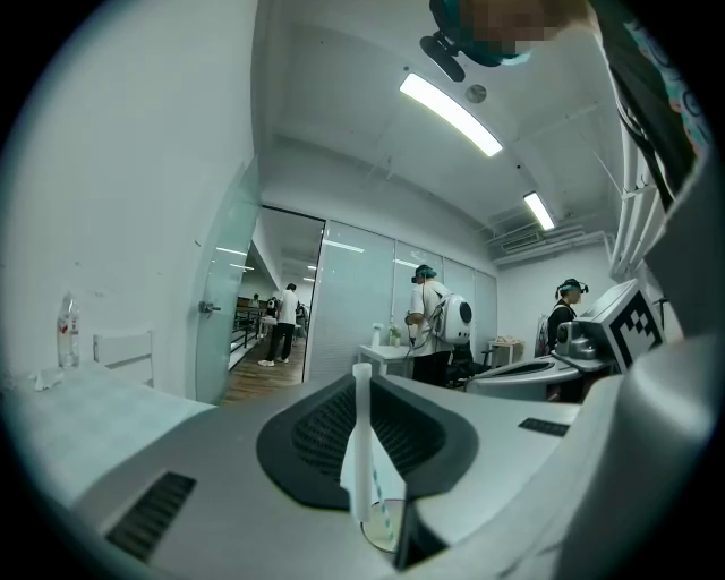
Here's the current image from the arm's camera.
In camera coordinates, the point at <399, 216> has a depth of 2.61 m.
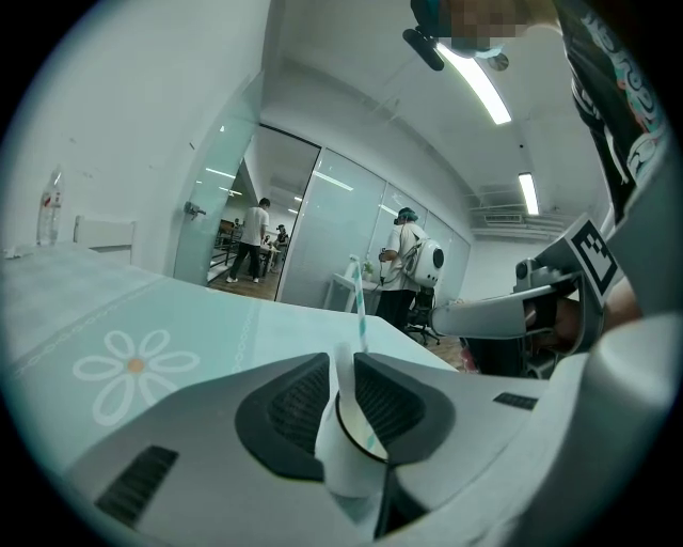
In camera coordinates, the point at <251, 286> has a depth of 2.72 m.
